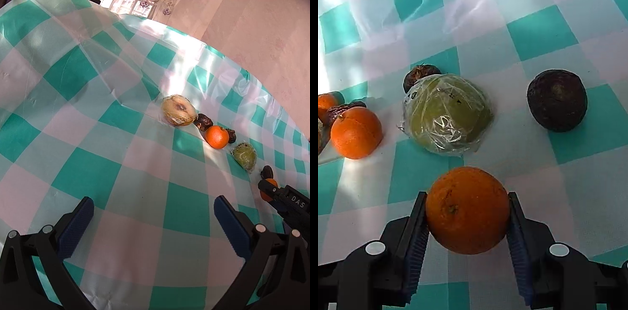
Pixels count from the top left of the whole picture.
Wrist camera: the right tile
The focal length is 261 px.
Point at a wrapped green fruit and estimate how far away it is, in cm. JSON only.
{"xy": [448, 114], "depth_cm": 16.3}
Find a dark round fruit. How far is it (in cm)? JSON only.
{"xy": [557, 100], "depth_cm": 14.6}
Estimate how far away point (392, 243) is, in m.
0.083
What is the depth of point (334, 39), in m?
0.287
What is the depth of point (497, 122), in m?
0.180
